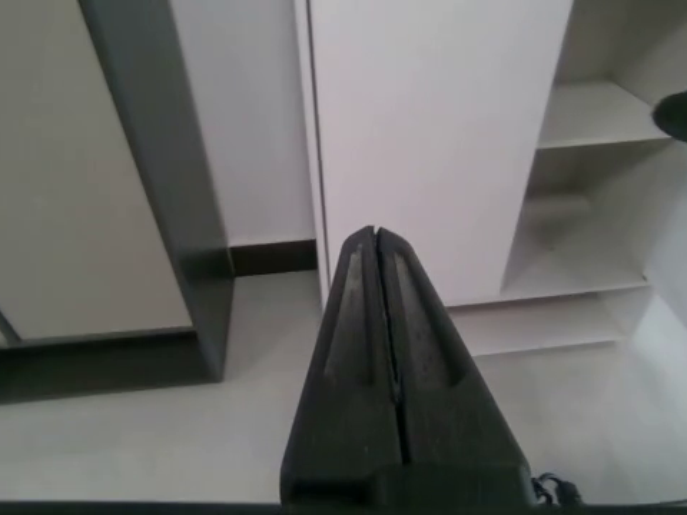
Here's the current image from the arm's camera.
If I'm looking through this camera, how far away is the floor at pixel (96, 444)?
Looks like 56.2 cm.
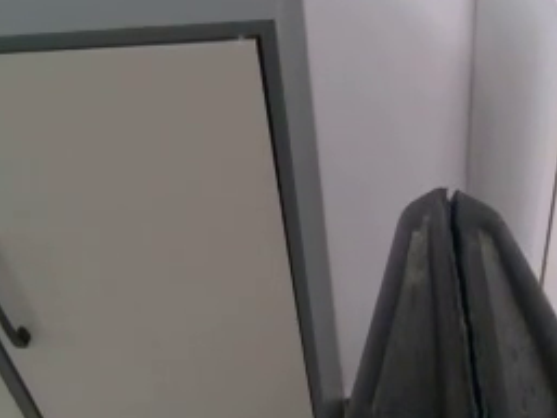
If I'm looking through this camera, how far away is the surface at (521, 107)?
Looks like 44.1 cm.
